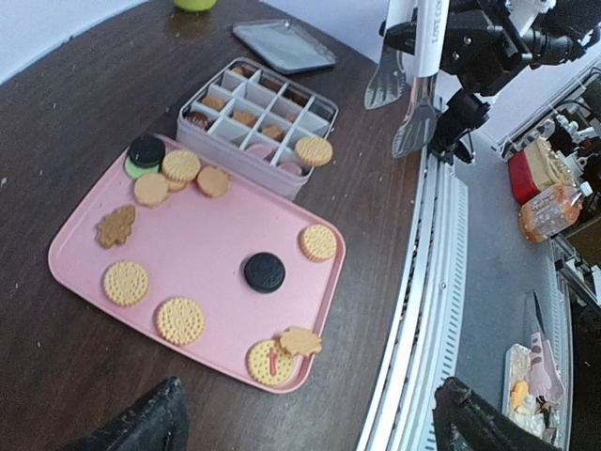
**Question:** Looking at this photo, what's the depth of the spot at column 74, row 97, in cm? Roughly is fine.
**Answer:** 35

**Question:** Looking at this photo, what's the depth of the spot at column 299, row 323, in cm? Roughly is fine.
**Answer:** 34

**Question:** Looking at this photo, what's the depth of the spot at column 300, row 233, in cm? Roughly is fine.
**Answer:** 40

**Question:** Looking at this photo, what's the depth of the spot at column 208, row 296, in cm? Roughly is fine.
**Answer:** 32

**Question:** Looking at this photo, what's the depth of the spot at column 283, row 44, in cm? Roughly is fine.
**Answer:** 60

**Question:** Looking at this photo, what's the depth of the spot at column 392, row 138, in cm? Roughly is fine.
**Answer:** 59

